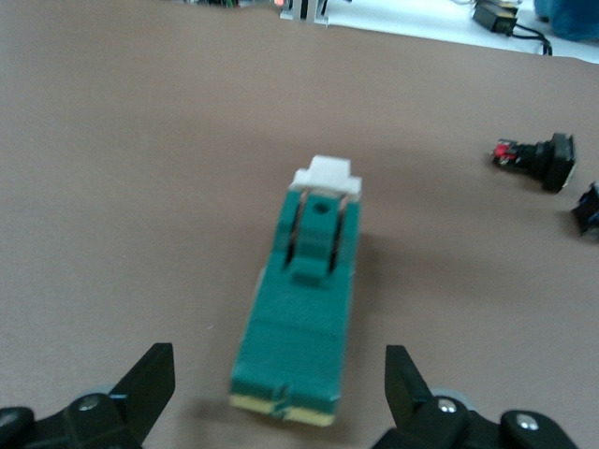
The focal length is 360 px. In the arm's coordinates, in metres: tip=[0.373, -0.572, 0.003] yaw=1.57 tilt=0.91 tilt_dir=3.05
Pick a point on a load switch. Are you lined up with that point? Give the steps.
Load switch: at (304, 291)
Going straight down, the gripper lands at: (279, 365)
Offset right in the image ≈ 0.010 m
Offset up in the image ≈ 0.029 m
Image right, in the arm's axes = (cos(yaw), sin(yaw)) = (cos(1.57), sin(1.57)) = (0.001, 1.000)
Image up, in the arm's axes = (-sin(yaw), cos(yaw)) = (-1.000, 0.001)
Move = offset right * image right + offset up * image up = 0.010 * (0.001, 1.000) + 0.029 * (-1.000, 0.001) = (-0.029, 0.010) m
New position = tip + move = (0.373, -0.572) + (-0.029, 0.010) = (0.344, -0.562) m
Distance to move = sqrt((-0.029)^2 + 0.010^2) = 0.031 m
Lined up (within 0.02 m)? 0.031 >= 0.02, so no
